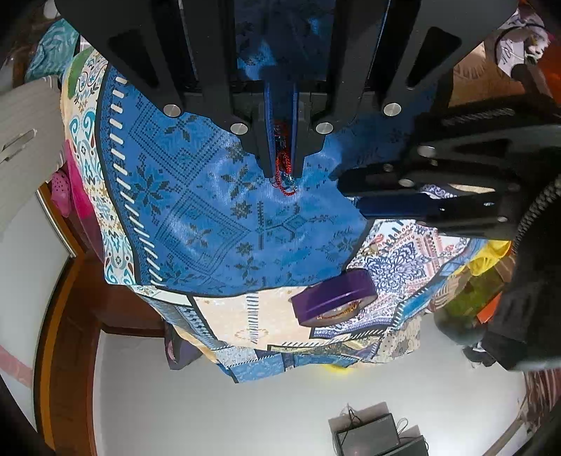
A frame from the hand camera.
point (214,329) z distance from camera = 11.0 inches
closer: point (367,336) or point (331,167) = point (331,167)
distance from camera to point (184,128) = 3.9 inches
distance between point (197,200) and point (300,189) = 2.6 inches
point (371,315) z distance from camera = 13.9 inches
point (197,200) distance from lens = 5.0 inches
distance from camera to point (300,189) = 5.5 inches
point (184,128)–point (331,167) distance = 3.6 inches
